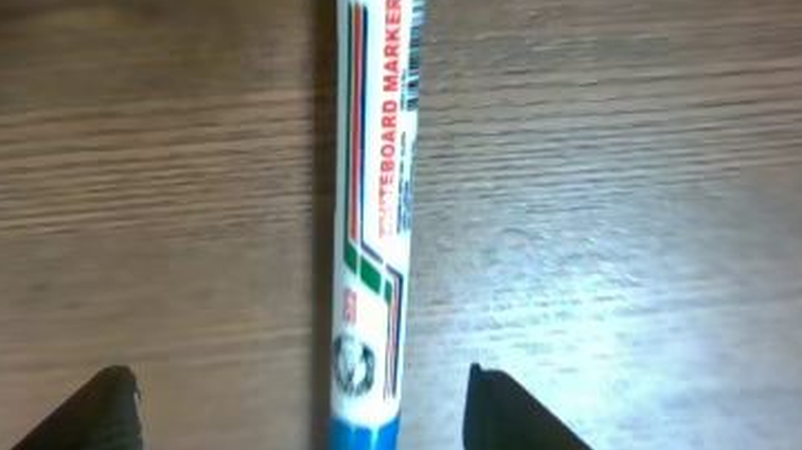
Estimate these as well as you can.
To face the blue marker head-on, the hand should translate 13 mm to the right and 7 mm up.
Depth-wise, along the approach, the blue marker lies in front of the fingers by 47 mm.
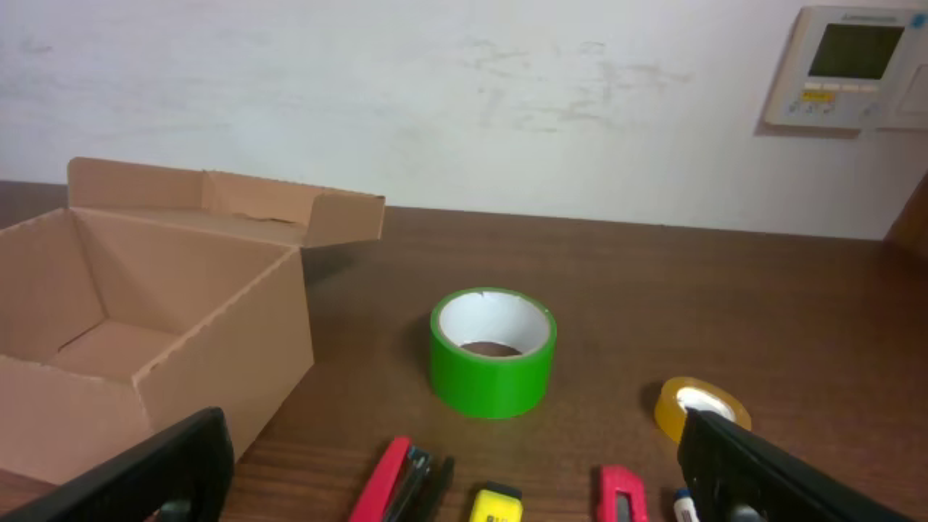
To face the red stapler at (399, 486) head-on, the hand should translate 33 mm to the left and 145 mm down.
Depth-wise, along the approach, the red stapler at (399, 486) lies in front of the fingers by 107 mm.
